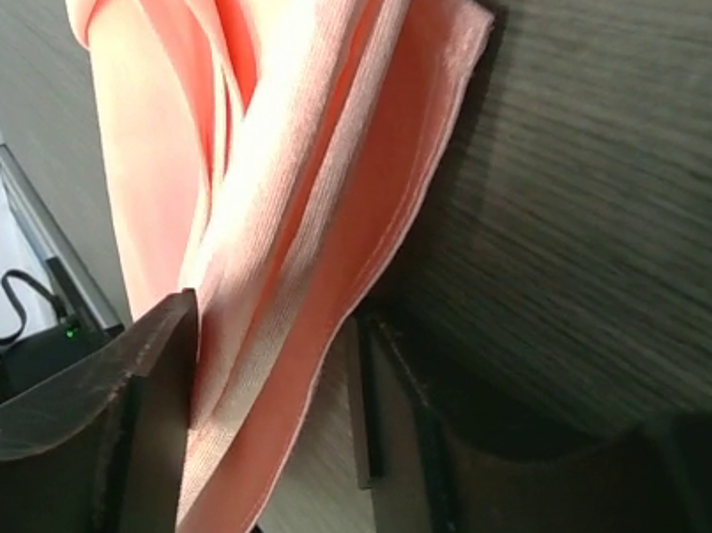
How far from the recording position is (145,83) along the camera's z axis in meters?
0.200

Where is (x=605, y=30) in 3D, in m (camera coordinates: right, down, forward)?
(0.030, -0.029, 0.086)

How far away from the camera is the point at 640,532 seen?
0.039 meters

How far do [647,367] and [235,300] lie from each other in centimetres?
7.0

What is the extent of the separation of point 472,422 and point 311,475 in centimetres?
15.2

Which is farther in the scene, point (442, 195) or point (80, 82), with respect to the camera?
point (80, 82)

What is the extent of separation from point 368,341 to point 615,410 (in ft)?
0.143

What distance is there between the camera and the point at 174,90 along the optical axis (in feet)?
0.617

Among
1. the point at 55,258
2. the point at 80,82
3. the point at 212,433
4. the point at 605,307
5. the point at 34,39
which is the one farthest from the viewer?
the point at 55,258

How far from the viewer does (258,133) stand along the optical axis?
119 mm

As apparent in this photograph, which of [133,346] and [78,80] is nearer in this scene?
[133,346]

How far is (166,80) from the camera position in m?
0.189

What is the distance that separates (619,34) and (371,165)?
0.164 feet

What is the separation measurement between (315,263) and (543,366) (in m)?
0.043

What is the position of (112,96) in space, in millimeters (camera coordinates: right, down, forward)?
(-80, -56, 218)

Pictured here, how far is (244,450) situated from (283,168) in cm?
7.5

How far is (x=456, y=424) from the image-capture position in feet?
0.267

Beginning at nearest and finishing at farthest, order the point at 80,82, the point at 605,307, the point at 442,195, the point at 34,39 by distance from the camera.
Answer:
the point at 605,307 < the point at 442,195 < the point at 80,82 < the point at 34,39

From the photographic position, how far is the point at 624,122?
88mm

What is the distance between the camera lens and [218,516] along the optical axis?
0.168m

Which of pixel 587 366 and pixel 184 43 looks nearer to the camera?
pixel 587 366

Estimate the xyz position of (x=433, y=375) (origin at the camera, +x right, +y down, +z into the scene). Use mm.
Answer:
(11, 15, 100)

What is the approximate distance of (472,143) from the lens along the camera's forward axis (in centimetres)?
11.1
